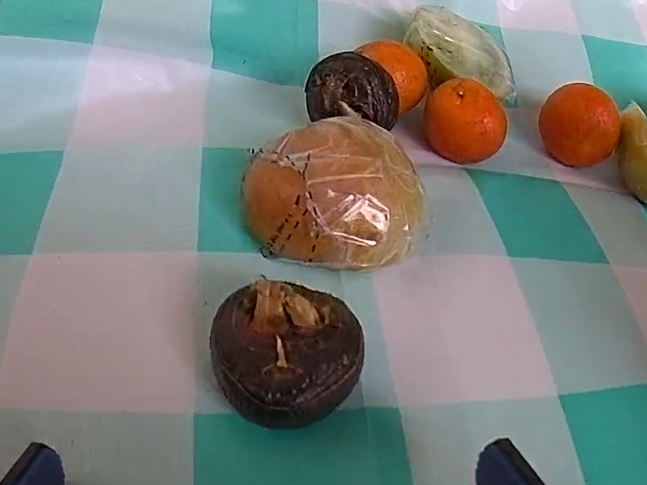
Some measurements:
> Which of the plastic-wrapped fruit at pixel [454, 44] or the dark fruit at pixel [284, 346] has the larger y coordinate if y increases upward in the image?
the plastic-wrapped fruit
> If the large brownish fruit at pixel [330, 193] and the plastic-wrapped fruit at pixel [454, 44] got mixed up and traded places, where would the plastic-wrapped fruit at pixel [454, 44] sit relative to the large brownish fruit at pixel [330, 193] afterward, left or right?
left
> Which appears later when sweeping across the photo from left to right, the dark fruit at pixel [284, 346] or the plastic-wrapped fruit at pixel [454, 44]?
the plastic-wrapped fruit
